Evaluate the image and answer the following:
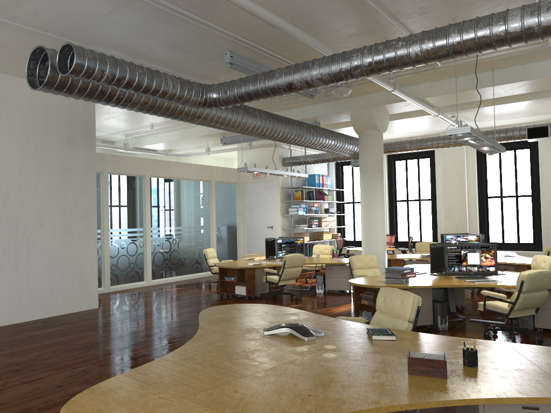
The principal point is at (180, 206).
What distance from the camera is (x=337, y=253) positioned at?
17424mm

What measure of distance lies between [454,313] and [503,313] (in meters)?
2.06

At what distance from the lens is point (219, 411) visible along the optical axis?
2592 millimetres

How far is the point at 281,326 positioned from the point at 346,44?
5016 millimetres

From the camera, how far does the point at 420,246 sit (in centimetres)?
1364

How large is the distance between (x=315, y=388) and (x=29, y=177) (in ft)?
23.2

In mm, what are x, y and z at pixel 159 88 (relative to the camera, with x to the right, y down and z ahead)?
(-261, -1489, 6044)

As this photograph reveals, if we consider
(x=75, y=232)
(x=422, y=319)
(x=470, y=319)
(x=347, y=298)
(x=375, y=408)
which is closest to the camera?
(x=375, y=408)

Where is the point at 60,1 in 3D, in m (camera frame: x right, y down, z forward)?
(-1.44, -2.47, 5.75)

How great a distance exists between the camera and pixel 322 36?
7004 mm

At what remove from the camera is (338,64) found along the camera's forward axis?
18.1ft

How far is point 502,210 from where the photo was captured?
14743mm

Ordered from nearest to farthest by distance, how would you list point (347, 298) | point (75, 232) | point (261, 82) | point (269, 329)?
point (269, 329) < point (261, 82) < point (75, 232) < point (347, 298)

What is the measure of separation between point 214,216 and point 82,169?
6533 mm

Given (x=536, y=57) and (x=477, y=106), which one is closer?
(x=536, y=57)

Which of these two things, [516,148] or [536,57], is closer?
[536,57]

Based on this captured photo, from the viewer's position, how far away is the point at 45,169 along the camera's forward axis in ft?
29.6

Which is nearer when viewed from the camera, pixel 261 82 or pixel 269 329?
pixel 269 329

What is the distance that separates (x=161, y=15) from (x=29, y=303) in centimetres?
552

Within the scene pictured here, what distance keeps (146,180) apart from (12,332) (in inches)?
247

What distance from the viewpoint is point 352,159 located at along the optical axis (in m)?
12.6

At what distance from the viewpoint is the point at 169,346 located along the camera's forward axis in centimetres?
676

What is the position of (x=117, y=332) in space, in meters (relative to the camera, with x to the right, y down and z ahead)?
(-1.02, 2.02, 7.67)
